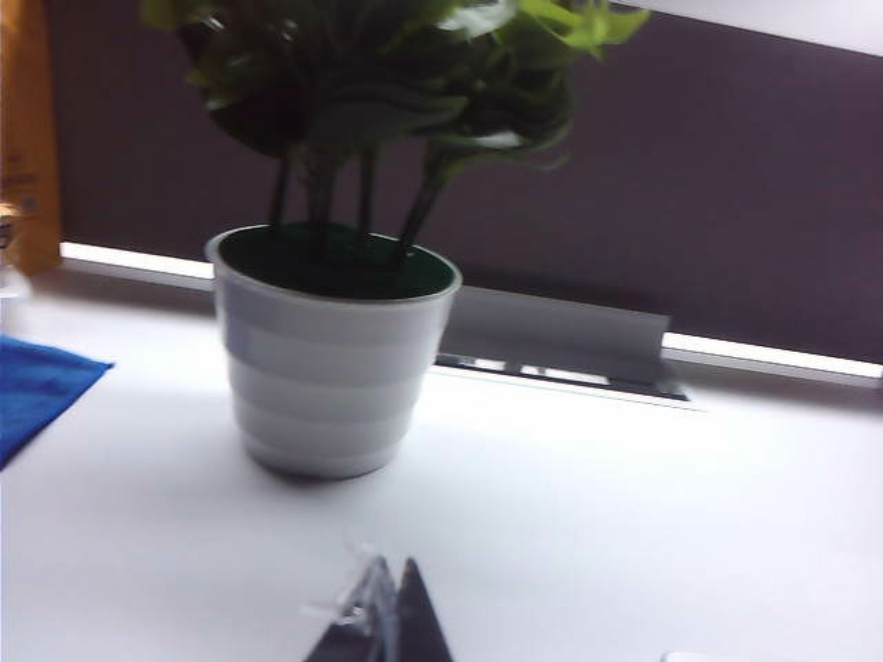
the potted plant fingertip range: 0.260 meters
